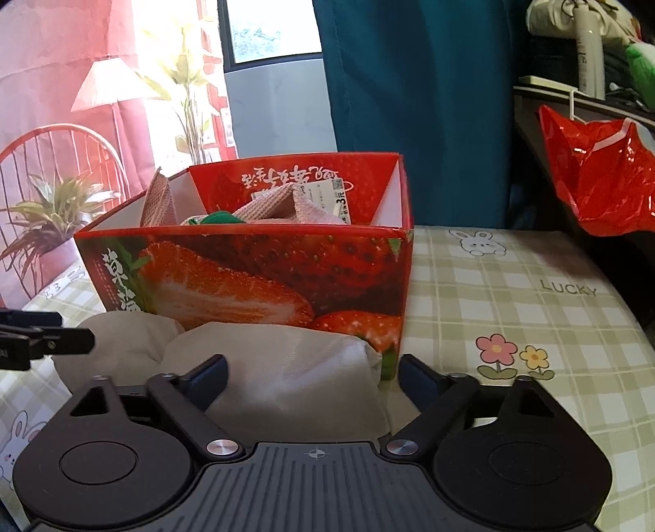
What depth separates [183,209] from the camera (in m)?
0.391

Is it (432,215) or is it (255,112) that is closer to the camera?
(432,215)

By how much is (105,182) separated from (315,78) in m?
1.569

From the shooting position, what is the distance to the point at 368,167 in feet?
1.128

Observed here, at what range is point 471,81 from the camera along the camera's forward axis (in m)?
0.303

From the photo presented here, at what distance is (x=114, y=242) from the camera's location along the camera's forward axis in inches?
8.50

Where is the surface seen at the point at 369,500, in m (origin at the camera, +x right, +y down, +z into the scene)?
(0.010, 0.036, 0.042)

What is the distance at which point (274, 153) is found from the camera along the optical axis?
6.162ft

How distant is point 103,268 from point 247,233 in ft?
0.561

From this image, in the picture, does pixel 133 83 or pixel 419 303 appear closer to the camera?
pixel 419 303

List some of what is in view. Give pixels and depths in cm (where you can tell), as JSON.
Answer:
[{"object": "cushion", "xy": [286, 364]}, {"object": "box", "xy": [254, 269], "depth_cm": 19.2}]

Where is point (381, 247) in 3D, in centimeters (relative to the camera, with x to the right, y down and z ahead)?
(3.7, -2.1, 16.2)

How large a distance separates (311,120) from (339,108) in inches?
60.95

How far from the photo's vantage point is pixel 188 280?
0.214 metres

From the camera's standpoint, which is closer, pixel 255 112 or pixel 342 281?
pixel 342 281

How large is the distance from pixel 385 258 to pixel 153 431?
0.461ft

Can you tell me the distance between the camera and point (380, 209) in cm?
34.7

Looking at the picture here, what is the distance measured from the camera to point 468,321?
268mm
